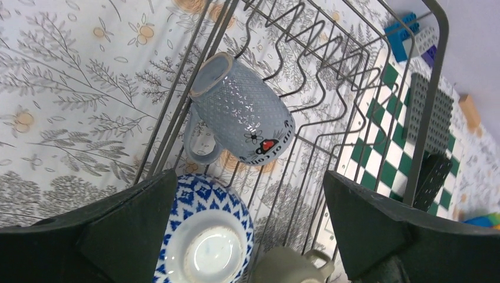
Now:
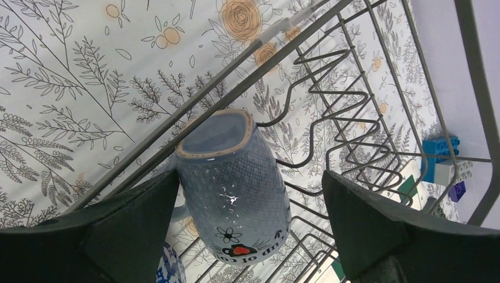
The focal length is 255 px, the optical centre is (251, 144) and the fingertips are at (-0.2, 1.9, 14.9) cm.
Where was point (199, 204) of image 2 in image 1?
[224, 124]
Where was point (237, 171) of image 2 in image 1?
[236, 85]
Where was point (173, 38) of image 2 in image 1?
[148, 33]
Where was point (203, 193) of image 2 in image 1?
[221, 111]
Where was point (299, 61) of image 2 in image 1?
[247, 8]
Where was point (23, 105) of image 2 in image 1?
[76, 123]
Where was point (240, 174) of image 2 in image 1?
[239, 86]
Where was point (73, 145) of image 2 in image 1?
[120, 138]
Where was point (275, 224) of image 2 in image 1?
[280, 117]
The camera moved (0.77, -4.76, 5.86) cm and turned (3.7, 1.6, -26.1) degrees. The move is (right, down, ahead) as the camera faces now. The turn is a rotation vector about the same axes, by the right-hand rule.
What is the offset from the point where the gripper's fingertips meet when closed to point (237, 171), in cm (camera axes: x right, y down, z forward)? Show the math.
In image 1: (236, 85)
Lens distortion: small
Without the rotation = (236, 85) rotated by (-3.7, -1.6, 26.1) degrees = (253, 99)
Shift in y = 99 - 171 = -72 px
Pixels from centre = 99 - 144 = -45 px
Depth = (focal length * move down - pixels from centre * move ahead) / shift = (255 * (-4.76) - (-45) * 5.86) / (-72) = (-1213.8 - (-263.7)) / (-72) = -950.1 / (-72) = 13.2 cm
Right of the camera = (x - centre x) * depth / focal length = (237 - 251) * 13.2 / 255 = -0.7 cm
Down from the camera = (y - centre y) * depth / focal length = (171 - 144) * 13.2 / 255 = 1.4 cm
Offset = (right, down, depth) - fingertips = (-0.7, 1.4, 13.2) - (-0.2, 1.9, 14.9) = (-0.5, -0.5, -1.7) cm
Between the fingers? maybe
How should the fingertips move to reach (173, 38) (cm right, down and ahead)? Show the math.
In image 1: (148, 33)
Lens distortion: small
Without the rotation = (148, 33) rotated by (-3.7, -1.6, 26.1) degrees = (198, 16)
Shift in x = 198 - 173 = 25 px
Pixels from centre = 198 - 251 = -53 px
Depth = (focal length * move right - pixels from centre * move ahead) / shift = (255 * 0.77 - (-53) * 5.86) / 25 = (196.35 - (-310.58)) / 25 = 506.93 / 25 = 20.3 cm
Right of the camera = (x - centre x) * depth / focal length = (173 - 251) * 20.3 / 255 = -6.2 cm
Down from the camera = (y - centre y) * depth / focal length = (38 - 144) * 20.3 / 255 = -8.4 cm
Offset = (right, down, depth) - fingertips = (-6.2, -8.4, 20.3) - (-0.2, 1.9, 14.9) = (-6.0, -10.3, 5.4) cm
Between the fingers? no
